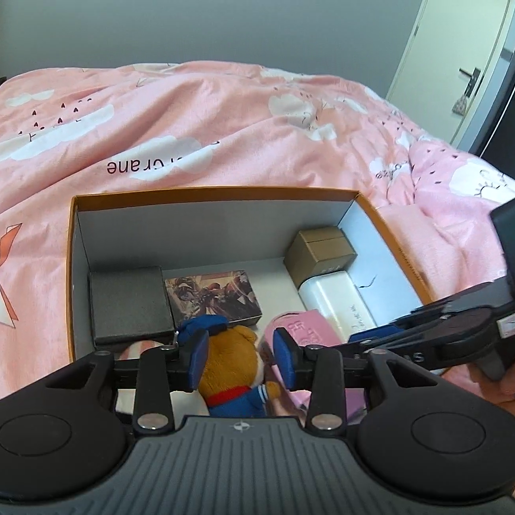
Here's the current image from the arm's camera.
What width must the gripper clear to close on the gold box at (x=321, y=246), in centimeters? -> around 5.5 cm
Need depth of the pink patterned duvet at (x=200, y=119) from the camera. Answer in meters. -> around 0.438 m
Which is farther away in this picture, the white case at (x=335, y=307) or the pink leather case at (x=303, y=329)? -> the white case
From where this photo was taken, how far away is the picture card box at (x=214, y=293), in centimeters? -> around 29.2 cm
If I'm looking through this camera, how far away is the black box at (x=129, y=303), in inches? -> around 9.8 in
